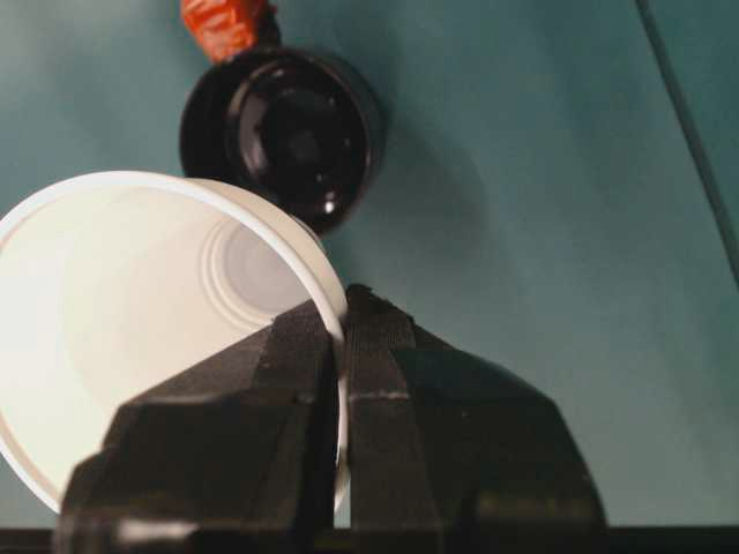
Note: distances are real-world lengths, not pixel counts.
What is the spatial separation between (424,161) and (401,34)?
5.5 cm

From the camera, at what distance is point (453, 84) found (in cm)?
31.4

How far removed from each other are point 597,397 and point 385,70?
0.18 metres

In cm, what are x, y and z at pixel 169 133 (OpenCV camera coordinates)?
(-10.0, -8.3, 33.5)

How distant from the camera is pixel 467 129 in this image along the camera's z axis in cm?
31.9

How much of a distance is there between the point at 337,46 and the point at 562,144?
10.7 cm

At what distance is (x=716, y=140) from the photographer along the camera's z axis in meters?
0.31

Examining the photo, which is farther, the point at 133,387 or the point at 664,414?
the point at 664,414

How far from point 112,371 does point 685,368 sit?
0.28m

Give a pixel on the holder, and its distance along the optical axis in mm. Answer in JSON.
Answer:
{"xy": [284, 134], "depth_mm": 313}

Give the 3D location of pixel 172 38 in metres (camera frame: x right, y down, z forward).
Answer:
(-0.095, -0.123, 0.323)

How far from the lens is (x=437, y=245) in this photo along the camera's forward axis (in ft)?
1.10

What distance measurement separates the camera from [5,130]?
34.4 cm

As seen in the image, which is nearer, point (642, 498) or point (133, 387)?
point (133, 387)

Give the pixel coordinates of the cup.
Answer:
(151, 301)

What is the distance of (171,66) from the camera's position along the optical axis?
32.6cm

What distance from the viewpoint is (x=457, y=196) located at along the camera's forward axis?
0.33 meters

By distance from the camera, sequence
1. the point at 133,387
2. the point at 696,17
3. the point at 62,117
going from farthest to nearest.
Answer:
the point at 62,117, the point at 696,17, the point at 133,387

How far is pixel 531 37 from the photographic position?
11.98 inches
